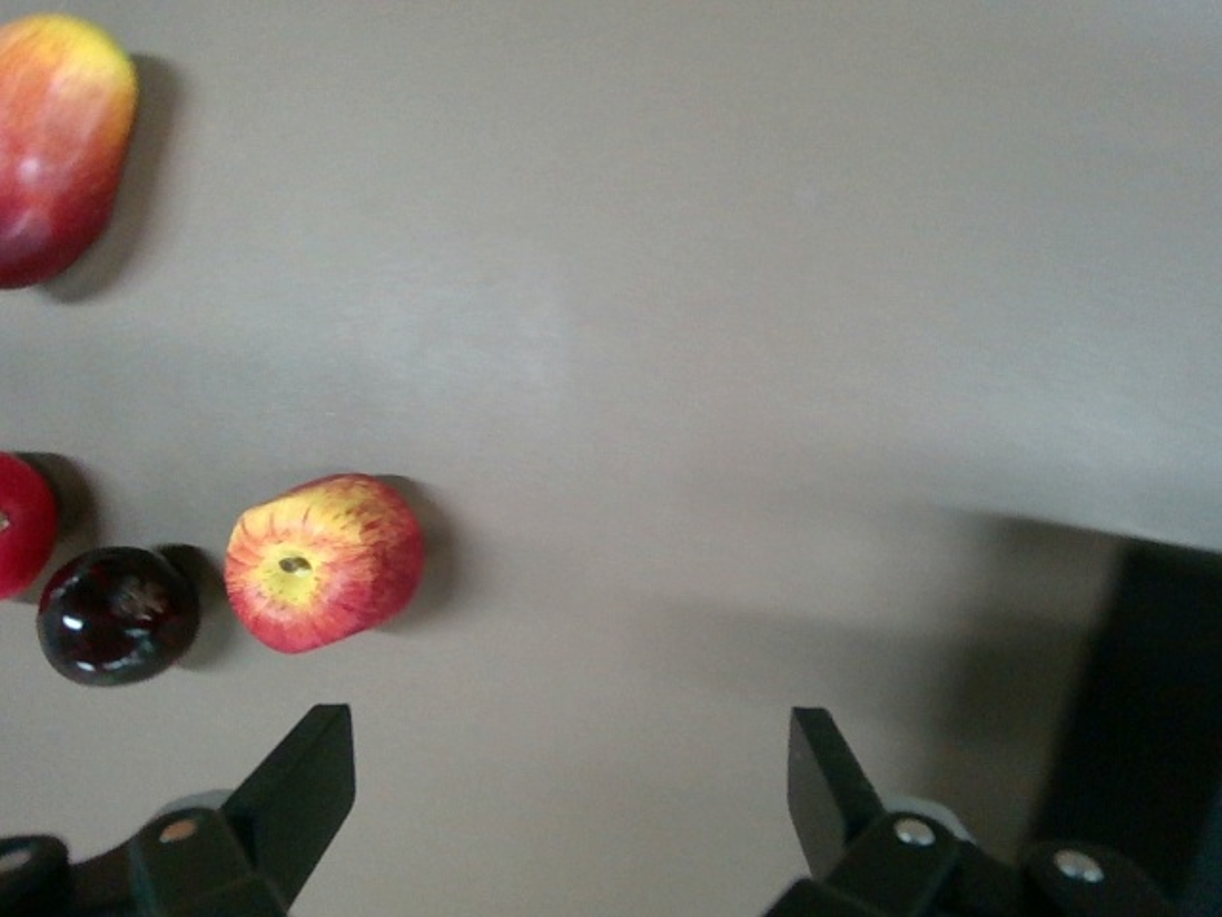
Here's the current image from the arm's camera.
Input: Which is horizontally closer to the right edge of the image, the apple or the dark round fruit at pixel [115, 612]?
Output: the apple
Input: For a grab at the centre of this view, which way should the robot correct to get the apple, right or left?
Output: left
